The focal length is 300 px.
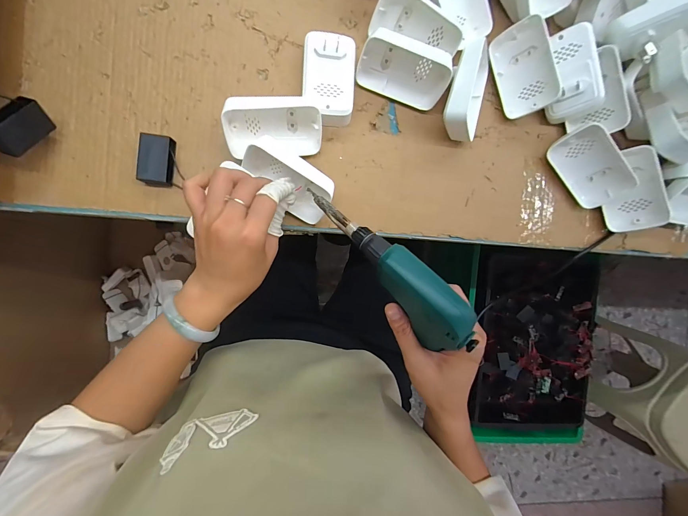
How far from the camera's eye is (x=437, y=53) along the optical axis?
31.6 centimetres

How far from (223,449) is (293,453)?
0.048m

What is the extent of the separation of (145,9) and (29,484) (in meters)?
0.437

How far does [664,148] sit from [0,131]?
64.9 centimetres

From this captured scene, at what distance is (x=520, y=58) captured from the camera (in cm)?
35.9

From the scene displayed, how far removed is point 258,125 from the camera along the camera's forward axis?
1.047ft

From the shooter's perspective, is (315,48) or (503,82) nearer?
(315,48)

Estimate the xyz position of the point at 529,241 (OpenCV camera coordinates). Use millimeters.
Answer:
(235, -21, 380)

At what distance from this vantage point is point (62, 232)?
0.821 m

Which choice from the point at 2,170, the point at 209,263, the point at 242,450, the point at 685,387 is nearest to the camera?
the point at 242,450

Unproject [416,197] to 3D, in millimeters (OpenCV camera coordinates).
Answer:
(88, -73, 364)

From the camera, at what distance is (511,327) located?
0.864 metres

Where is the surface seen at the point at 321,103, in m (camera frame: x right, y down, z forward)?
(-0.024, -0.163, 0.319)

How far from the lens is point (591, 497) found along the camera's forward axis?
1.325 m

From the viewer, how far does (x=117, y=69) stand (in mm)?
316

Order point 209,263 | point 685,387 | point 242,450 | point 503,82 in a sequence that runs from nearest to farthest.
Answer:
1. point 242,450
2. point 209,263
3. point 503,82
4. point 685,387

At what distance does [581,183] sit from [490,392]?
2.305ft

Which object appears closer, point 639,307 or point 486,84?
point 486,84

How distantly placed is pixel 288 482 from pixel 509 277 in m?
0.818

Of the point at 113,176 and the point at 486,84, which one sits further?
the point at 486,84

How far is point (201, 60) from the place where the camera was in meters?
0.327

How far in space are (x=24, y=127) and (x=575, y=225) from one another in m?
0.610

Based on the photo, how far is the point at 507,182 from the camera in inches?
14.67
